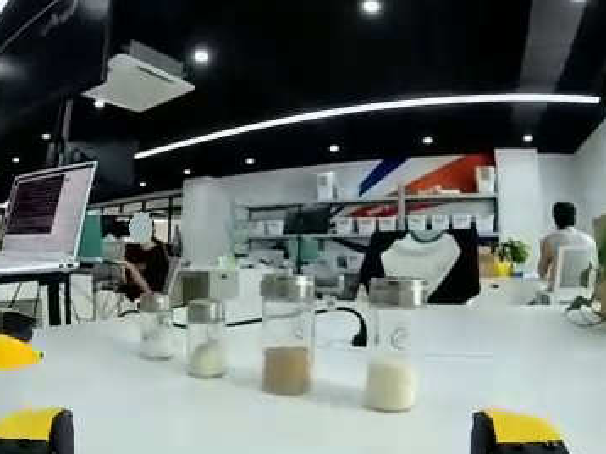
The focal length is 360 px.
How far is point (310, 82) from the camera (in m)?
3.732
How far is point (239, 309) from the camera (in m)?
0.949
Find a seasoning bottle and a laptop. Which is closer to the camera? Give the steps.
Seasoning bottle: pixel (285, 293), depth ≈ 34.4 cm
Laptop: pixel (48, 200), depth ≈ 75.6 cm
Depths: 34.4 < 75.6
Answer: seasoning bottle
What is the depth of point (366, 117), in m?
4.607
